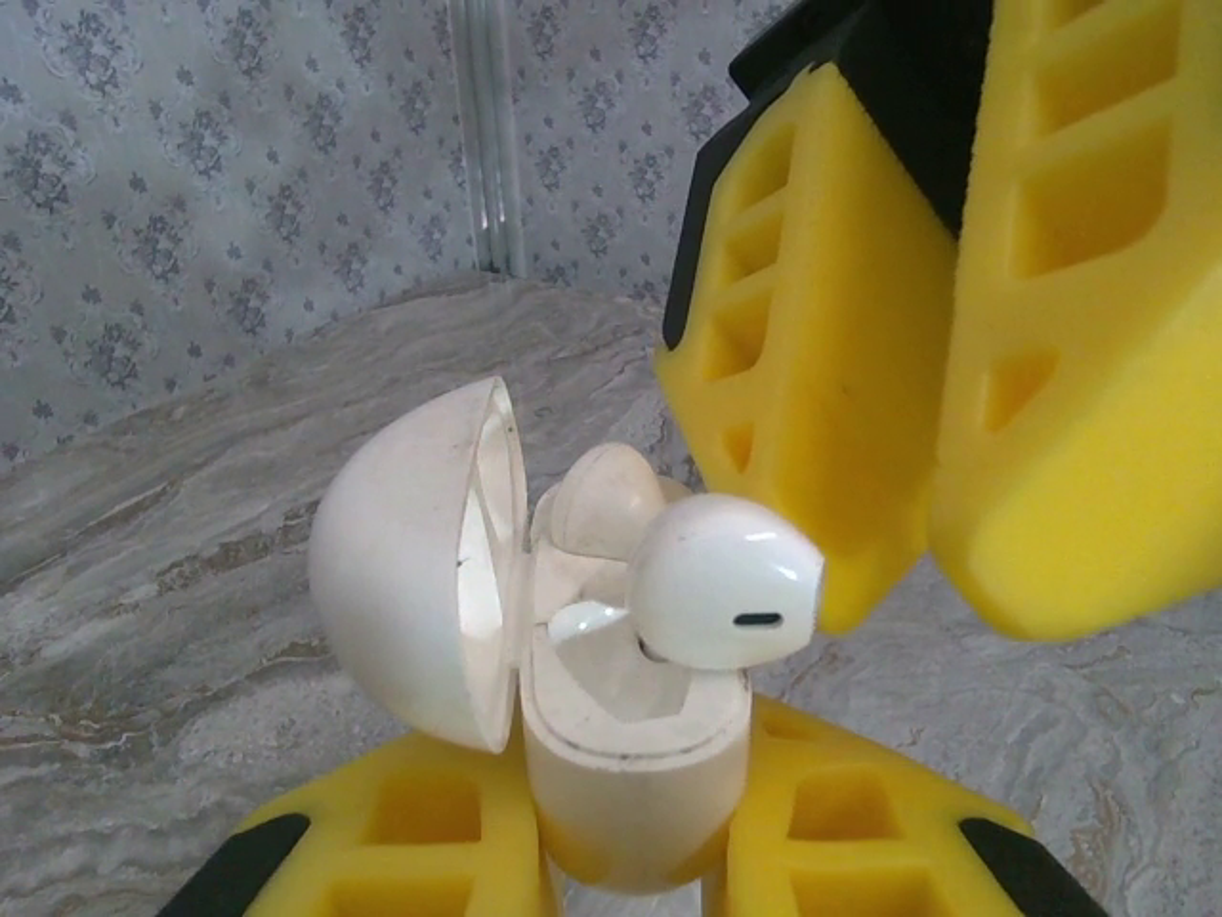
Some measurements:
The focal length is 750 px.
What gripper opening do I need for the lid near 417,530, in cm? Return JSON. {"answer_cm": 2.0}
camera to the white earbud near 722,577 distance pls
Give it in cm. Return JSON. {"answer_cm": 5.9}
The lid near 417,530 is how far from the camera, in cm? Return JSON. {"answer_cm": 5.8}
